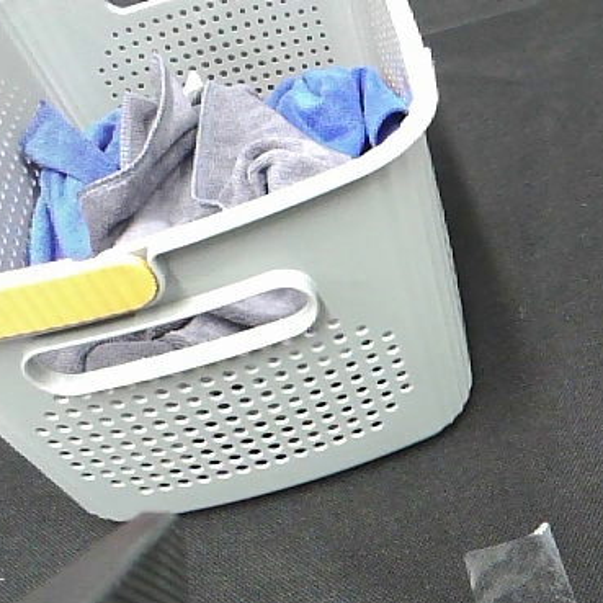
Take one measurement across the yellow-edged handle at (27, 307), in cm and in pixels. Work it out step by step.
Real size ≈ 2.5 cm
Endpoints: (20, 268), (32, 334)
Size in pixels = sqrt((32 - 20)^2 + (334 - 268)^2) = 67 px
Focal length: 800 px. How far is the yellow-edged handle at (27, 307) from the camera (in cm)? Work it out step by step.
Depth = focal length * real size / size in pixels = 800 * 2.5 / 67 = 29.9 cm
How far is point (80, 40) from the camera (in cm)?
57.9
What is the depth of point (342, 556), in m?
0.407
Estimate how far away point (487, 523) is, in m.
0.402
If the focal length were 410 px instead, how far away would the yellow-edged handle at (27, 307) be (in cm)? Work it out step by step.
Depth = focal length * real size / size in pixels = 410 * 2.5 / 67 = 15.3 cm
